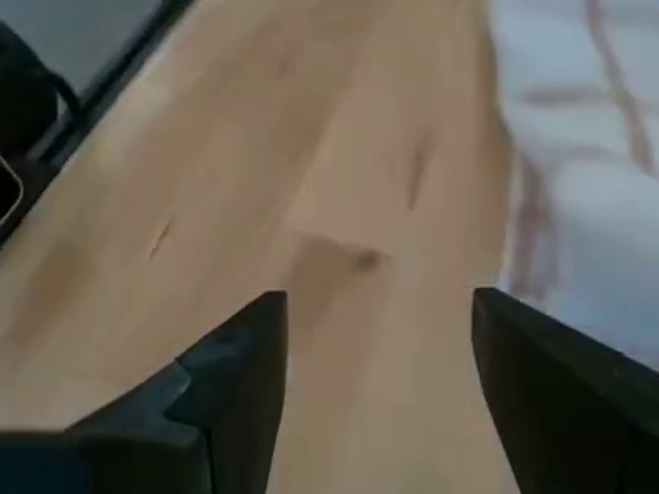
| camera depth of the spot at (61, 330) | 175 millimeters. |
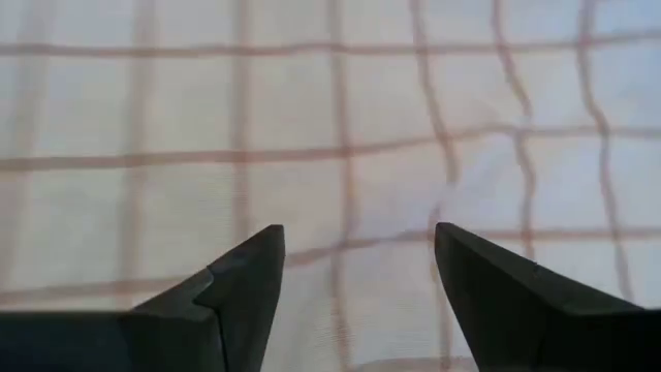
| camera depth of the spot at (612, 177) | 196 millimeters. |
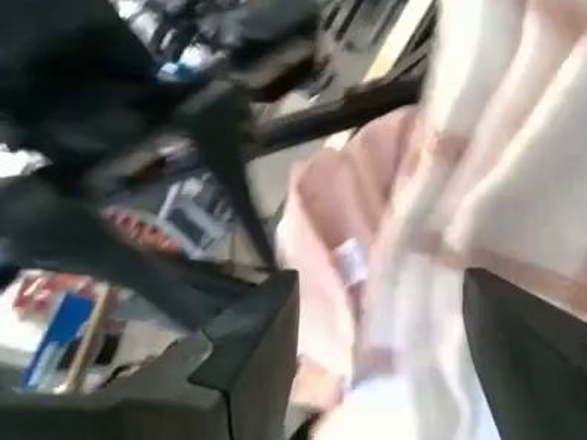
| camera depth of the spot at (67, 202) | 166 millimeters. |
